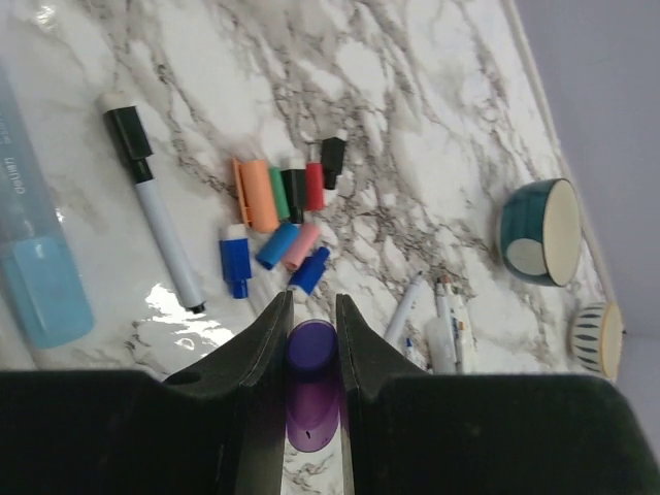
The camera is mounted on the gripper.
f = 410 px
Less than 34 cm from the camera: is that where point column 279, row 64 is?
yes

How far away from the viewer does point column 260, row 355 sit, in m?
0.089

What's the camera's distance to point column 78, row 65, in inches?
7.0

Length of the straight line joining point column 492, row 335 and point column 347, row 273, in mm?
239

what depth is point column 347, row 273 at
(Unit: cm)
29.2

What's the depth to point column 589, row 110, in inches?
21.4

